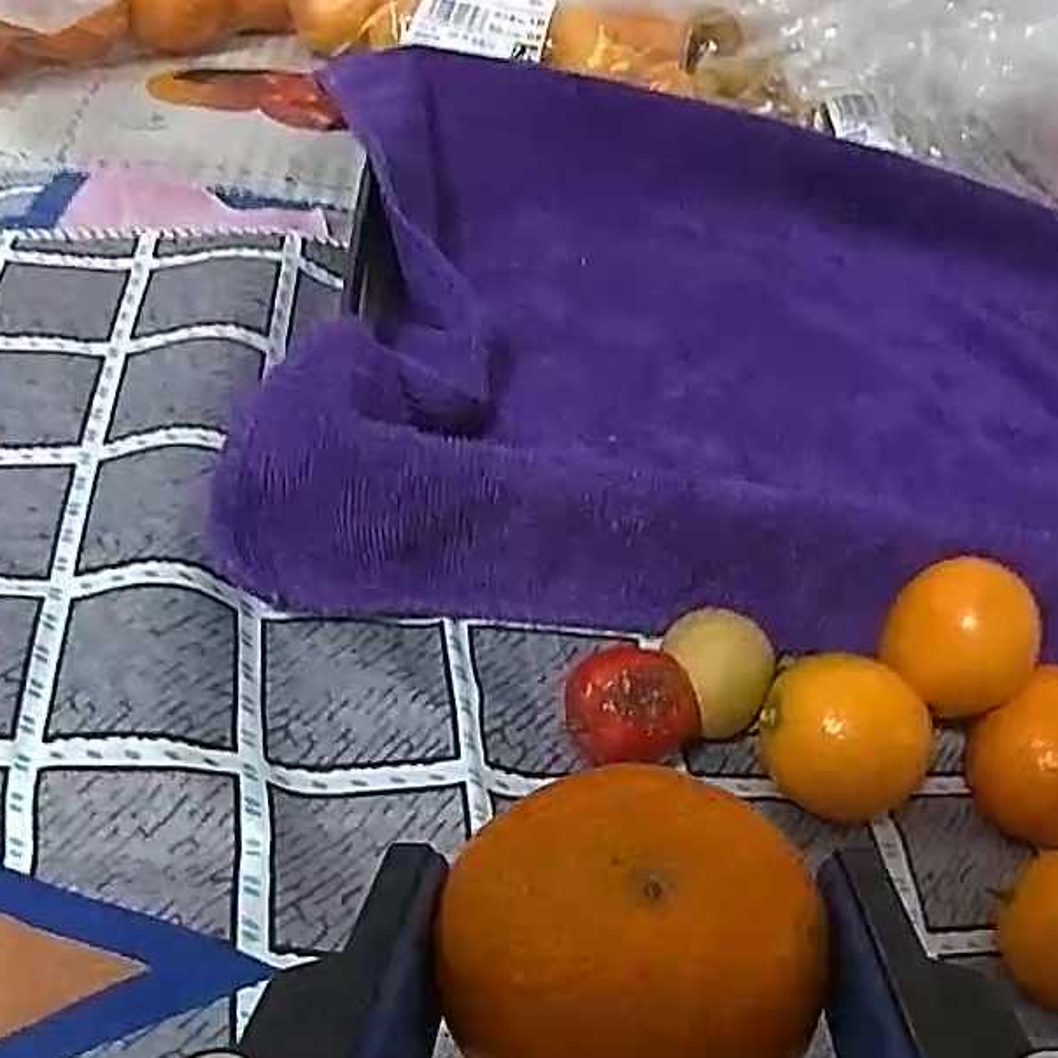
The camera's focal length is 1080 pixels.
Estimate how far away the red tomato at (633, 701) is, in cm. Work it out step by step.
Actual size ≈ 2.4 cm
Endpoints: (564, 706), (696, 698)
Size in the image = sqrt((696 - 564)^2 + (706 - 698)^2) = 132 px
Distance = focal length * actual size / size in the image = 1080 * 2.4 / 132 = 19.6 cm
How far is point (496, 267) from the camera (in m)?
0.30
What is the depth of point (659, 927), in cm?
9.5
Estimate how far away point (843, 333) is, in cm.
32.8
